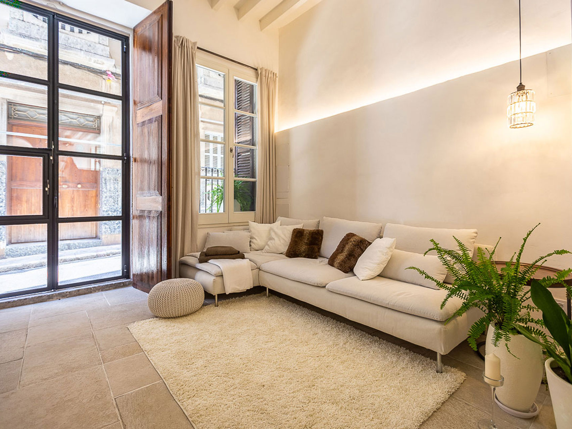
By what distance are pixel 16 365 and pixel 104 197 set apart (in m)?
2.36

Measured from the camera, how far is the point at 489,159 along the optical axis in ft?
8.60

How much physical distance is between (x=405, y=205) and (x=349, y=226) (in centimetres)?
65

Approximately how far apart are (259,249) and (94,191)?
231 cm

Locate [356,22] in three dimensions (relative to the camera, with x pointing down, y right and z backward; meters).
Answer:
(-2.46, 0.90, -3.74)

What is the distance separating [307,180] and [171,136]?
1.96 meters

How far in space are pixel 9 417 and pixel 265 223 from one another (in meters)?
3.49

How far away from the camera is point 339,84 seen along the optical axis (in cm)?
396

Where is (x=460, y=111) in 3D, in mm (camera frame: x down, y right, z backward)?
(-977, 1660, -2786)

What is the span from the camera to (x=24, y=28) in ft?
10.8

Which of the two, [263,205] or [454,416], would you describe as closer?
[454,416]

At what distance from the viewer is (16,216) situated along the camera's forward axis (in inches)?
127

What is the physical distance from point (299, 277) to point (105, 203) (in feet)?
9.36

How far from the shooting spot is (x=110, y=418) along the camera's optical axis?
1.51 meters

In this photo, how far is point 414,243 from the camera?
2.81 meters

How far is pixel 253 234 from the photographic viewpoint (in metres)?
4.13

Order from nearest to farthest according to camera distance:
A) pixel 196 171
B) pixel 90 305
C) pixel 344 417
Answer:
pixel 344 417 → pixel 90 305 → pixel 196 171

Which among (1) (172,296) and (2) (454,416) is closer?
(2) (454,416)

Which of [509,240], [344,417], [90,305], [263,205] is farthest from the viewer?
[263,205]

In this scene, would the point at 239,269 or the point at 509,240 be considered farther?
the point at 239,269

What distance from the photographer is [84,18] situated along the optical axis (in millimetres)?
3619

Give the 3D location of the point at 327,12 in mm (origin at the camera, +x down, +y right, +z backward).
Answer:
(-2846, 584, -4098)

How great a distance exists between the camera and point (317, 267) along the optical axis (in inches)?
121
